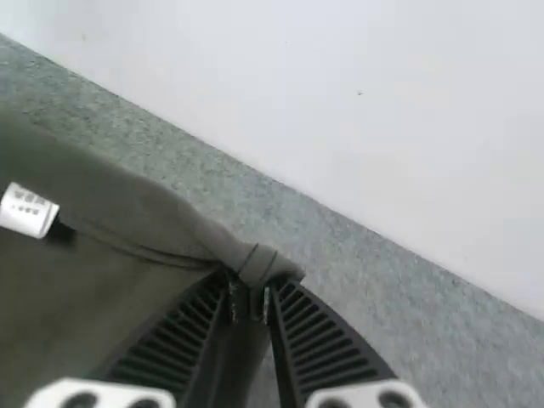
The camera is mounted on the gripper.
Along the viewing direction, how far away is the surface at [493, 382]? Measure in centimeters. Its depth is about 38.2 centimeters.
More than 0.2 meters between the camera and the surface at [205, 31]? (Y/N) Y
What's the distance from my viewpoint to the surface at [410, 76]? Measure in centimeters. The camera is 33.8 centimeters from the surface at [410, 76].
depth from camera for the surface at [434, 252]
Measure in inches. Approximately 18.1 inches.
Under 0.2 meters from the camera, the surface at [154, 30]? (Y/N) N
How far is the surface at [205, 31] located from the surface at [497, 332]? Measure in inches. I get 17.3 inches.
